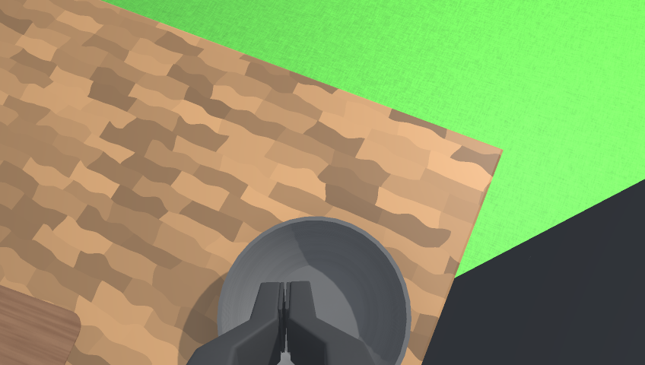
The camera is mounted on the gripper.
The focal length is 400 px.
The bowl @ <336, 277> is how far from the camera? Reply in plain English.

29.6 cm from the camera.

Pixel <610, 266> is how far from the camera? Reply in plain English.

28.8 cm from the camera.

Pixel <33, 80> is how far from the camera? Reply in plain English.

39.1 cm from the camera.

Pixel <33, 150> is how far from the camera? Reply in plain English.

36.3 cm from the camera.

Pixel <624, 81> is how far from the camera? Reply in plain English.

127.6 cm from the camera.

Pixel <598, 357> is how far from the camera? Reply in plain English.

25.5 cm from the camera.

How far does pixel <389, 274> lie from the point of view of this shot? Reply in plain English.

Looks like 27.3 cm.

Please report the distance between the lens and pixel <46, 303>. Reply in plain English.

31.2 cm or so.

